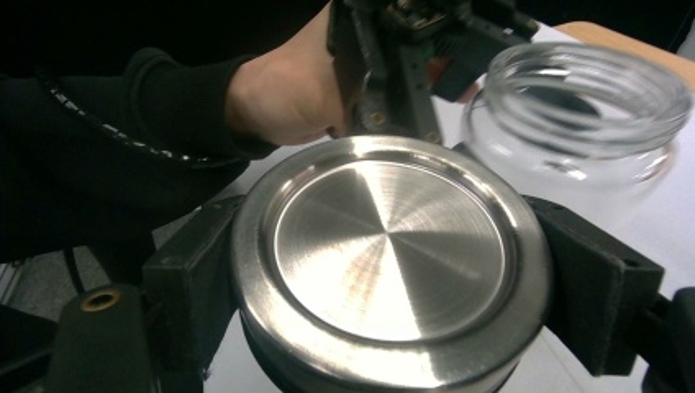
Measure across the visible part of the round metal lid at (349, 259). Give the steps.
True span ≈ 6.3 cm
Edges: (234, 255), (548, 268)
Span in the image = √((548 - 234)² + (268 - 255)²) = 314 px
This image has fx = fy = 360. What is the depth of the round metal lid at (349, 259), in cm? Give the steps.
Depth = focal length × true span / span in the image = 360 × 6.3 / 314 = 7.2 cm
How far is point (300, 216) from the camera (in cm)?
7.9
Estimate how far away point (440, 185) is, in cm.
8.4
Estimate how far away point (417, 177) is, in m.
0.085
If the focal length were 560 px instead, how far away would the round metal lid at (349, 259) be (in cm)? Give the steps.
Depth = focal length × true span / span in the image = 560 × 6.3 / 314 = 11.2 cm
